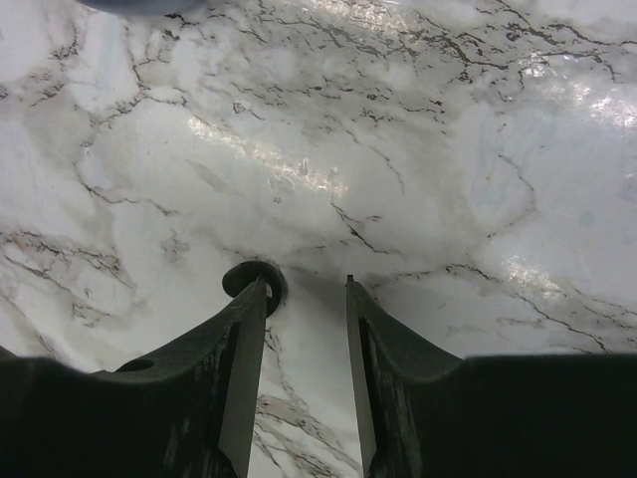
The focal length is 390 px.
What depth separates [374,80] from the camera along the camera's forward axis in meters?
0.130

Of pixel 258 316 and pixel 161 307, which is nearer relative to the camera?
pixel 258 316

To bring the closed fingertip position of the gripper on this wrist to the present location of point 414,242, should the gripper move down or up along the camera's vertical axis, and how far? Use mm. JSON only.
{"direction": "up", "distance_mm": 19}

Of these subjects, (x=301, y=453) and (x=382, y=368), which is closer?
(x=382, y=368)

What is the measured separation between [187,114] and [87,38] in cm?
5.4

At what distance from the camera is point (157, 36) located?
14.9 centimetres

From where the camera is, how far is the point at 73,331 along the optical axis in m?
0.227

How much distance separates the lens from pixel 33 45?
0.168 metres

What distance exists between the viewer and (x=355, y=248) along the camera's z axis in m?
0.153

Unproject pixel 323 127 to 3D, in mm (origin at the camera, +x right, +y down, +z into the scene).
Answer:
(1, -41, 141)

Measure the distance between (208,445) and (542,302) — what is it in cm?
11.9

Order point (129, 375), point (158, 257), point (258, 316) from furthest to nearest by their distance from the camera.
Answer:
point (158, 257) → point (258, 316) → point (129, 375)

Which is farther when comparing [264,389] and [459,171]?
[264,389]

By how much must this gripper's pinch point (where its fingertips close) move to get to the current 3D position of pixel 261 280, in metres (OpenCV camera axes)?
(-0.018, -0.004, 0.011)

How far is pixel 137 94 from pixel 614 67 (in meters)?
0.167

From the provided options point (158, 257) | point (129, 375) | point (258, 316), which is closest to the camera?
point (129, 375)

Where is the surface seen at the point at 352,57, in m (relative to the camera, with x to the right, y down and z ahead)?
(0.011, -0.061, 0.129)

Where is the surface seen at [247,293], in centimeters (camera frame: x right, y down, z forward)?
(-2.5, 1.8, 13.4)

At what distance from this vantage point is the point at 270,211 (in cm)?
15.9

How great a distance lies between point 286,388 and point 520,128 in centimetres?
14.9

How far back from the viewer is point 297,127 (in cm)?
14.4

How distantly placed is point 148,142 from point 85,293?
0.332 feet

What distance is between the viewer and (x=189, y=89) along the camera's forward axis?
0.152 metres

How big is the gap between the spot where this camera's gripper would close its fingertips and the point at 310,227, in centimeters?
2.6

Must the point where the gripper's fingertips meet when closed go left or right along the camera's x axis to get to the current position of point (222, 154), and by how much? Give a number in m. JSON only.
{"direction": "left", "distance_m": 0.034}

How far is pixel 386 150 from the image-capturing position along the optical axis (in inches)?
5.37

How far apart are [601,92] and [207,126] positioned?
13.4 centimetres
